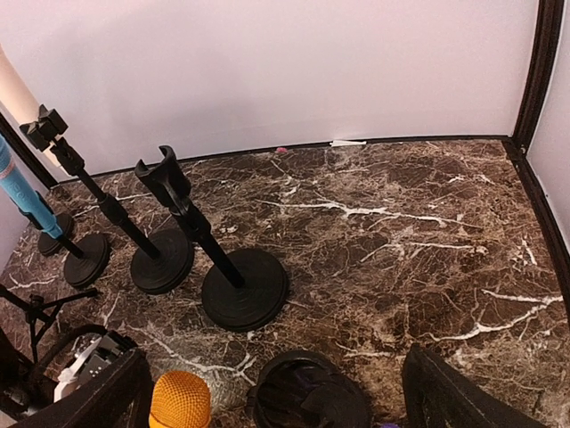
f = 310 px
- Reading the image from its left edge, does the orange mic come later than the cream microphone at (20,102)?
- yes
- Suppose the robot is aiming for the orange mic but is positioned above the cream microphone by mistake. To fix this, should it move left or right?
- right
